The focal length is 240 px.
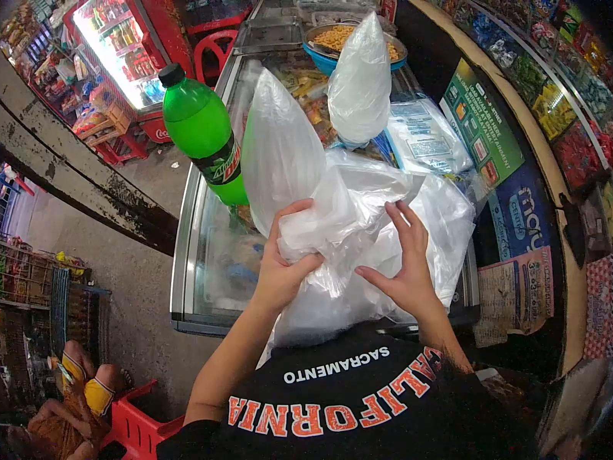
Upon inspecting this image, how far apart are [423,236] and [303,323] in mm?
182

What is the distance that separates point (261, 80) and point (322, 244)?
175 millimetres

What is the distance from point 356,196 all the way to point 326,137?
0.485 m

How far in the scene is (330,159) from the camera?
52.4cm

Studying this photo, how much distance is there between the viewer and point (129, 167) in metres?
1.589

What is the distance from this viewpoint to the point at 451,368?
0.185 meters

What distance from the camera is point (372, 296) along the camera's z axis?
28.1cm

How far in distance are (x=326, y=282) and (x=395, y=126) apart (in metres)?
0.459

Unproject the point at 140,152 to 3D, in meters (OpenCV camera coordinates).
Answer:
(-1.443, -0.688, 1.607)

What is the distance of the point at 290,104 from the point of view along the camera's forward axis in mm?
193

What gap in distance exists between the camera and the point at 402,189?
27.9 cm

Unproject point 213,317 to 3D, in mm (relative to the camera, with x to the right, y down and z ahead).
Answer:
(-197, 186, 448)

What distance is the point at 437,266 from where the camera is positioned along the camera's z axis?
0.382m

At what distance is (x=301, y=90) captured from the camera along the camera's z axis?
0.712 m

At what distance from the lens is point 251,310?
244 mm

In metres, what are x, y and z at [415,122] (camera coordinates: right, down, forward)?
(0.284, -0.276, 0.517)
